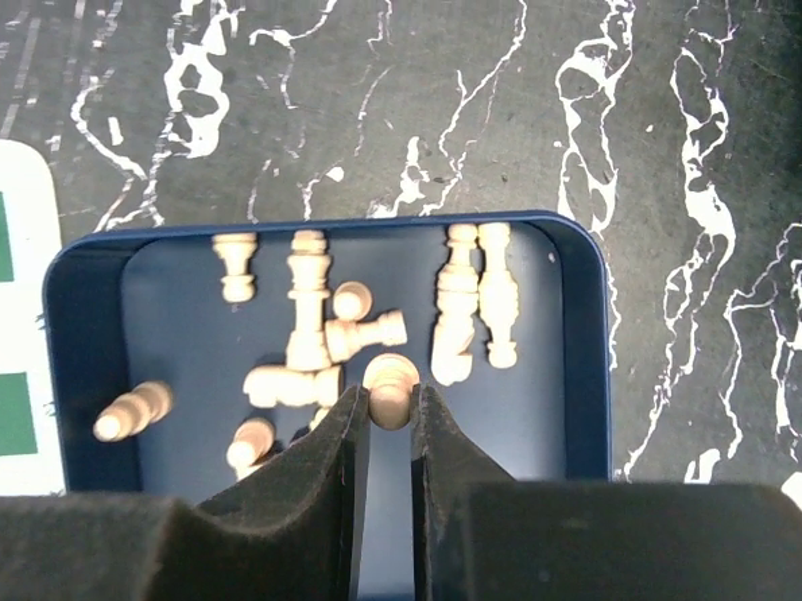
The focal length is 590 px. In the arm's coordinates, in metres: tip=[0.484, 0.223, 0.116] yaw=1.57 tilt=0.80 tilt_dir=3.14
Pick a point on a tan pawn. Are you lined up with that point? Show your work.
Tan pawn: at (392, 373)
Spot straight below the gripper: (398, 353)
Error right in the image: about 0.001 m
Error up in the image: about 0.005 m, after correcting for the viewing angle (in raw pixels, the point is below the landing spot)
Image right, in the arm's axes = (cos(yaw), sin(yaw)) = (cos(1.57), sin(1.57)) = (0.001, 1.000)
Image up, in the arm's axes = (-sin(yaw), cos(yaw)) = (-1.000, 0.001)
Move = error right * image right + error up * image up = 0.001 * (0.001, 1.000) + 0.005 * (-1.000, 0.001) = (-0.005, 0.001) m
Goal = tip + move = (0.484, 0.223) + (-0.005, 0.001) = (0.479, 0.224) m
Distance to move = sqrt((-0.005)^2 + 0.001^2) = 0.005 m
Lined up (within 0.02 m)? 0.005 < 0.02, so yes
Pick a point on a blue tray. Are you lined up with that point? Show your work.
Blue tray: at (131, 290)
Spot straight below the gripper: (398, 353)
Error right in the image: about -0.109 m
Error up in the image: about 0.027 m
Image right, in the arm's axes = (cos(yaw), sin(yaw)) = (cos(1.57), sin(1.57)) = (0.001, 1.000)
Image up, in the arm's axes = (-sin(yaw), cos(yaw)) = (-1.000, 0.001)
Move = error right * image right + error up * image up = -0.109 * (0.001, 1.000) + 0.027 * (-1.000, 0.001) = (-0.027, -0.109) m
Goal = tip + move = (0.484, 0.223) + (-0.027, -0.109) = (0.457, 0.114) m
Distance to move = sqrt((-0.027)^2 + (-0.109)^2) = 0.112 m
Lined up (within 0.02 m)? 0.112 >= 0.02, so no
